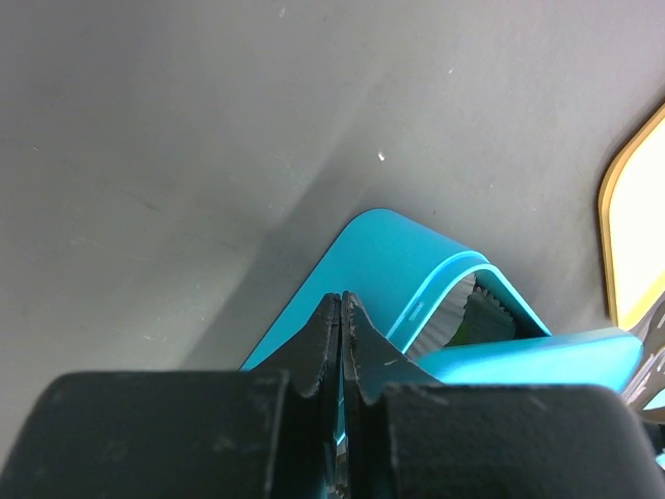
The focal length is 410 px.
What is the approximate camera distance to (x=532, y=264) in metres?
0.28

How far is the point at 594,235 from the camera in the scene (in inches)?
12.19

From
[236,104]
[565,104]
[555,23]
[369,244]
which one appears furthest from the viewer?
[565,104]

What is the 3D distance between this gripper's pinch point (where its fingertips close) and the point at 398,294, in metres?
0.02

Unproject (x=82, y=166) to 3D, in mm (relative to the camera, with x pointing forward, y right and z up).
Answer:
(116, -74, 24)

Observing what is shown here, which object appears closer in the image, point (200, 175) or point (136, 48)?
point (136, 48)

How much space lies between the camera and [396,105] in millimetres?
168

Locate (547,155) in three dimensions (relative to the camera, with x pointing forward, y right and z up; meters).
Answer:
(0.237, 0.123, 0.056)

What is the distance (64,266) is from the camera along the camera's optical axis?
123mm

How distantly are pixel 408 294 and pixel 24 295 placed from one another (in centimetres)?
11.8

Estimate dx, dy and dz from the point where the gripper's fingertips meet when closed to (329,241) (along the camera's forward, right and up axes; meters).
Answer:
(0.025, -0.004, 0.023)

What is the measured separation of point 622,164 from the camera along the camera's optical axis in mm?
270

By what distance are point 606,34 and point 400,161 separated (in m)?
0.15

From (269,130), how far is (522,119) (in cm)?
14.3

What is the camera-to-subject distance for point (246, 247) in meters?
0.15

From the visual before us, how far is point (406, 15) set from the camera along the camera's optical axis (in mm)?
155

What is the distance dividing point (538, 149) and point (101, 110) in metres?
0.22

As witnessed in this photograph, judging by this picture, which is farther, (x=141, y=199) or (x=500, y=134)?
(x=500, y=134)

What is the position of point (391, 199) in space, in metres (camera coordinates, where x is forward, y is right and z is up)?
(0.185, 0.024, 0.023)

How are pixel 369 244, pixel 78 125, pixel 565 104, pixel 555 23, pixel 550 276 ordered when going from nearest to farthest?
pixel 78 125 → pixel 369 244 → pixel 555 23 → pixel 565 104 → pixel 550 276

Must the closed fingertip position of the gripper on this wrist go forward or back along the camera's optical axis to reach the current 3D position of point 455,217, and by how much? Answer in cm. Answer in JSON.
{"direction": "forward", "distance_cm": 6.5}

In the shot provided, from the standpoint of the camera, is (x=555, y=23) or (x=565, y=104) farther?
(x=565, y=104)

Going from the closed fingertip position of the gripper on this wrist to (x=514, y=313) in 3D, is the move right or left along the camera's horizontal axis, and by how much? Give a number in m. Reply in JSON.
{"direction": "right", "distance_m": 0.082}

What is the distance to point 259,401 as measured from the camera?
0.109ft

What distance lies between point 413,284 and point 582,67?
18.2 cm

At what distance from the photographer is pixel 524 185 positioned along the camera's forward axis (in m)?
0.24

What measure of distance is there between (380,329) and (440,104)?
10.7 centimetres
